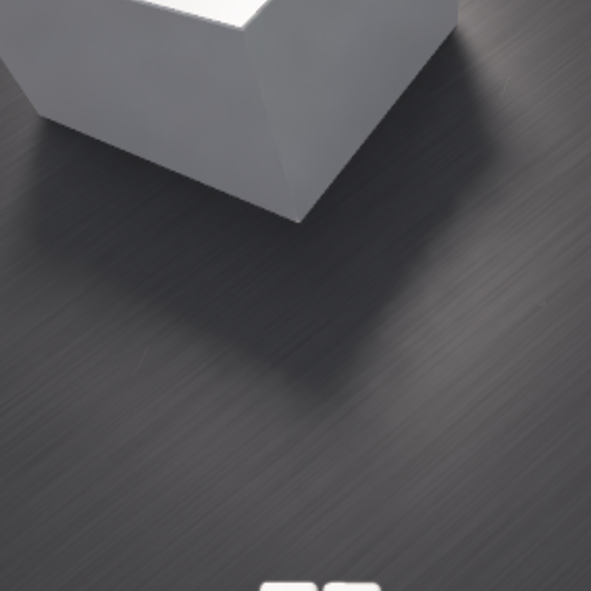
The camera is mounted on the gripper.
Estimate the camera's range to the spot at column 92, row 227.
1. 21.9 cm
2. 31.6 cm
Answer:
2
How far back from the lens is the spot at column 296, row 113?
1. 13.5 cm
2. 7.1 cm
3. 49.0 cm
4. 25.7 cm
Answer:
4
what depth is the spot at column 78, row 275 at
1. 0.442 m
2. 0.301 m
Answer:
2
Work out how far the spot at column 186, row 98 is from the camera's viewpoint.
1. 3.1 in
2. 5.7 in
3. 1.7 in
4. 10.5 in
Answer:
4
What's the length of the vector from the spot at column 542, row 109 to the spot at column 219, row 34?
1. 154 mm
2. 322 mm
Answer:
1
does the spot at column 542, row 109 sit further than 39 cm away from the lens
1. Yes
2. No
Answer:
2
